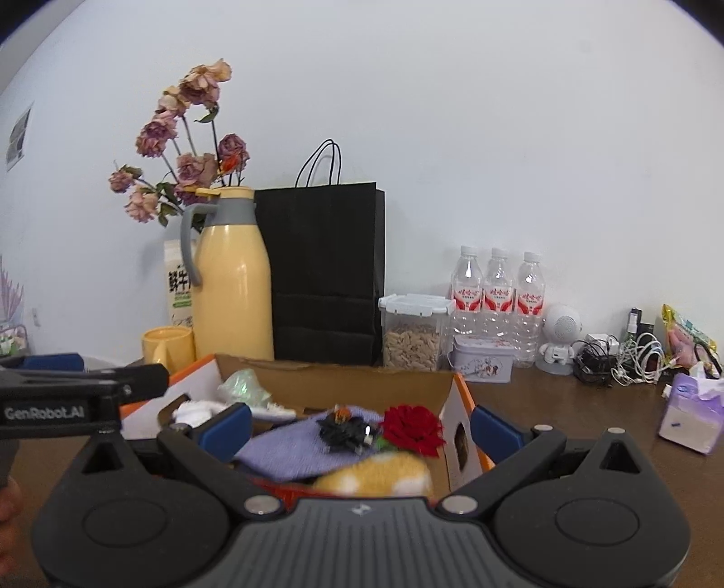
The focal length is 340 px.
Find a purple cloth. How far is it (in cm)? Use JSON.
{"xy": [292, 452], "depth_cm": 25.4}
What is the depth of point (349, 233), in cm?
56.6
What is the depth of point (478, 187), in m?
0.60
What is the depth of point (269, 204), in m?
0.60
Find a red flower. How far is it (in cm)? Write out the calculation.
Position in the image: (408, 427)
Opposite edges: (383, 418), (440, 436)
Span in the image = sqrt((440 - 383)^2 + (436 - 418)^2) = 60 px
Real span: about 4.9 cm
Distance from the camera = focal length * real span / span in the image = 340 * 4.9 / 60 = 27.8 cm
